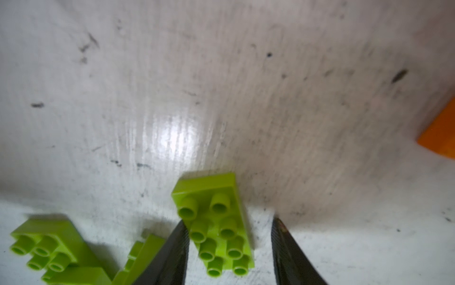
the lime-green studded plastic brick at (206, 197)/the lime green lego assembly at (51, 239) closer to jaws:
The lime-green studded plastic brick.
